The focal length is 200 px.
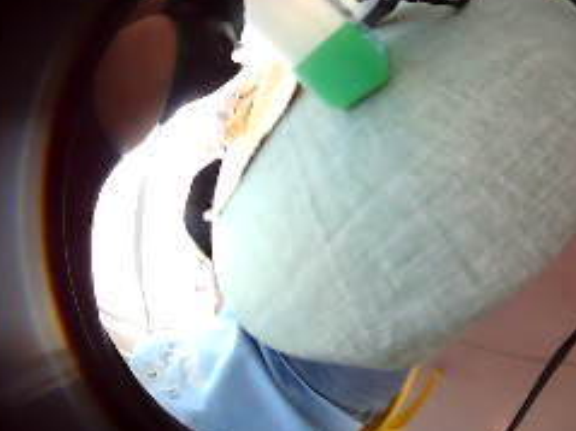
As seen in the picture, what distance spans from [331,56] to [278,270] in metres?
0.140

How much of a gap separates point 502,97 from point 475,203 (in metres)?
0.049

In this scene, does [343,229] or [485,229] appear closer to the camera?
[485,229]

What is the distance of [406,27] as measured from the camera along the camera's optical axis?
0.300ft

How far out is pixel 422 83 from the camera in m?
0.071

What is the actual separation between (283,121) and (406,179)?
18.5 cm

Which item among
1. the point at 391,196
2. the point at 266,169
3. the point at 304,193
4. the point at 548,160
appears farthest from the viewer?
the point at 266,169

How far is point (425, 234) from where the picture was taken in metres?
0.057

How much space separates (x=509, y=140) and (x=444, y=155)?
27 mm

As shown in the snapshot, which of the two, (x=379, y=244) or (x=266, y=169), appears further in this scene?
(x=266, y=169)

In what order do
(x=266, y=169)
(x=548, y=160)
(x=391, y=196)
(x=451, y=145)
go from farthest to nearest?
(x=266, y=169), (x=391, y=196), (x=451, y=145), (x=548, y=160)

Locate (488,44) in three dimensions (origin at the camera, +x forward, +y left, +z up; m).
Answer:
(0.035, -0.089, 0.092)

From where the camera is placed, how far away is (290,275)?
0.126m

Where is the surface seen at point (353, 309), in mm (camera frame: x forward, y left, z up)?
(78, -25, -42)

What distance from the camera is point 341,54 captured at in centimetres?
8.7

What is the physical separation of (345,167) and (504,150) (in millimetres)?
81

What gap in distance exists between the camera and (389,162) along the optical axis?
79mm

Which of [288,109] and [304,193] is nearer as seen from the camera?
[304,193]

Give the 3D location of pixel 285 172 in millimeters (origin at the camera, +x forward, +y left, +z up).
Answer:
(168, 3, 36)

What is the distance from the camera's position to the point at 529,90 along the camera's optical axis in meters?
0.021

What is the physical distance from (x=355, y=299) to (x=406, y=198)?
0.049m

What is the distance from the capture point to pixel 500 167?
35 millimetres

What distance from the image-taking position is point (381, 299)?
6.7 cm
